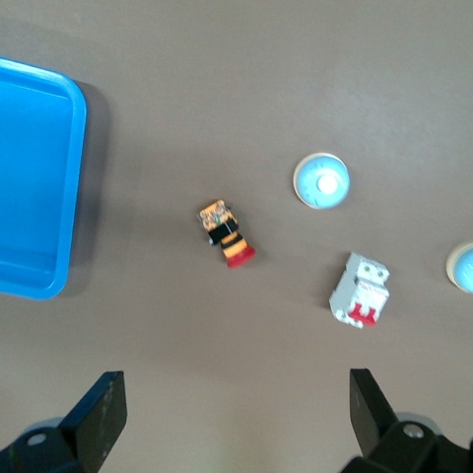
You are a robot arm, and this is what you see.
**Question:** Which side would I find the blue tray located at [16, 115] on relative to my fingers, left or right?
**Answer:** left

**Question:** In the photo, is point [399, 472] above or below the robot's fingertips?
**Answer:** below

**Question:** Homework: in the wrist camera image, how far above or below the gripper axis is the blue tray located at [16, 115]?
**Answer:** up by 16.6 cm

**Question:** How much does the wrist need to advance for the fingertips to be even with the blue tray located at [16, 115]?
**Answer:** 28.7 cm

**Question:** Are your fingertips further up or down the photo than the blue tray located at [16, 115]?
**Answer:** down

